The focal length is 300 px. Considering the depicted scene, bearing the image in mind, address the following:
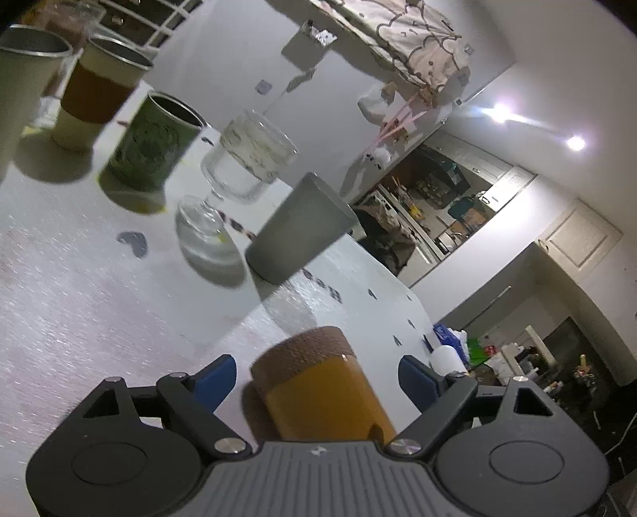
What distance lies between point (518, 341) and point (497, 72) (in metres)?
1.531

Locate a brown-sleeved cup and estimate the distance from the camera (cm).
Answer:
(96, 100), 15.9 cm

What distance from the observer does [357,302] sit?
19.18 inches

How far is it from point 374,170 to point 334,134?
25.0cm

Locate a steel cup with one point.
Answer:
(20, 80)

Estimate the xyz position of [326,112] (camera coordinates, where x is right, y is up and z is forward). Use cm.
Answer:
(3.7, 73.2, 106.3)

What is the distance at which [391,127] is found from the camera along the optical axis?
1119 millimetres

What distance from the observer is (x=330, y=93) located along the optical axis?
3.312ft

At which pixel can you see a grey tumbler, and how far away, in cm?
(299, 235), 28.8 cm

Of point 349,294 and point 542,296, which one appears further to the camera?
point 542,296

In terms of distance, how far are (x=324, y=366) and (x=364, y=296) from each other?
375 mm

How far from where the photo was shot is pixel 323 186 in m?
0.314

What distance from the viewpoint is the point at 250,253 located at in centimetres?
31.1

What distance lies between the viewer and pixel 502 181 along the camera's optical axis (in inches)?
77.26

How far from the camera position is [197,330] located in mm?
199

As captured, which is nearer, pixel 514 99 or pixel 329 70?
pixel 329 70

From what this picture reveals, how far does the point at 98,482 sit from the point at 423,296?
2211mm

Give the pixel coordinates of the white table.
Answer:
[80, 310]

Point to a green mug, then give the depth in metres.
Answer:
(155, 139), 0.210 metres

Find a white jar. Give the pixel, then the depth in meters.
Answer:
[448,356], 0.533 meters

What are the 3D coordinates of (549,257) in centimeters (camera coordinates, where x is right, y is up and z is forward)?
(144.2, 20.6, 142.6)

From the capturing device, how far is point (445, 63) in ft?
2.929

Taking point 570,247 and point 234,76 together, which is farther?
point 570,247
